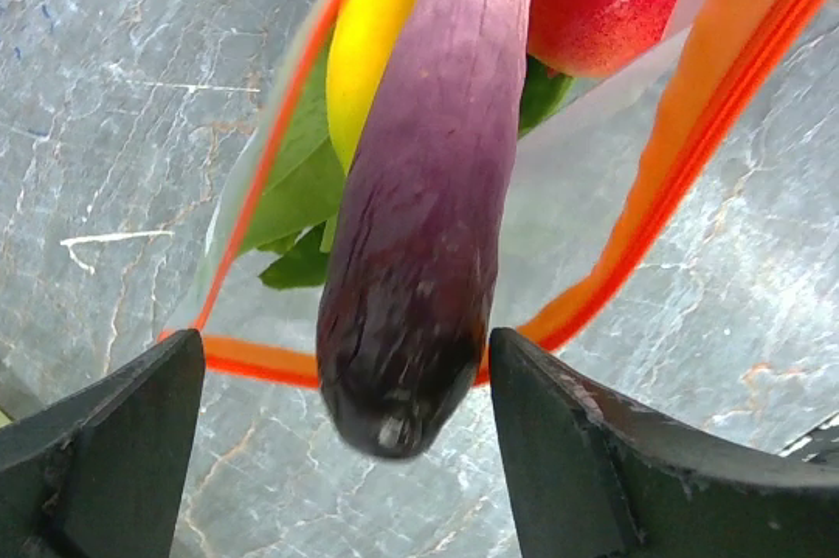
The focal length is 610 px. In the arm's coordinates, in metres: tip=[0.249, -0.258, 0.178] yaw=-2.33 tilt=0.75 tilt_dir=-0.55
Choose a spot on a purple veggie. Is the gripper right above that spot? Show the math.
Purple veggie: pixel (413, 262)
Spot straight below the gripper: (342, 340)
Error right in the image ~ 0.018 m
Error up in the image ~ 0.021 m
Image right, in the arm's axes = (cos(yaw), sin(yaw)) = (cos(-2.33), sin(-2.33)) = (-0.688, -0.725)
Image up, in the arm's axes = (-sin(yaw), cos(yaw)) = (0.725, -0.688)
Move = error right * image right + error up * image up = 0.018 * (-0.688, -0.725) + 0.021 * (0.725, -0.688) = (0.003, -0.027) m
Target = tip + move = (0.249, -0.258) + (0.003, -0.027) = (0.252, -0.285) m
Distance to move = sqrt(0.003**2 + (-0.027)**2) = 0.027 m
Lined up (within 0.02 m)? 0.027 >= 0.02, so no
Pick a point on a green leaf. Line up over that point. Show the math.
Green leaf: pixel (303, 267)
Spot straight below the gripper: (342, 340)
Error right in the image ~ -0.032 m
Error up in the image ~ 0.006 m
Image right, in the arm's axes = (cos(yaw), sin(yaw)) = (cos(-2.33), sin(-2.33)) = (-0.688, -0.725)
Image up, in the arm's axes = (-sin(yaw), cos(yaw)) = (0.725, -0.688)
Move = error right * image right + error up * image up = -0.032 * (-0.688, -0.725) + 0.006 * (0.725, -0.688) = (0.026, 0.019) m
Target = tip + move = (0.249, -0.258) + (0.026, 0.019) = (0.275, -0.239) m
Distance to move = sqrt(0.026**2 + 0.019**2) = 0.032 m
Already lined up (within 0.02 m)? 0.032 >= 0.02, so no
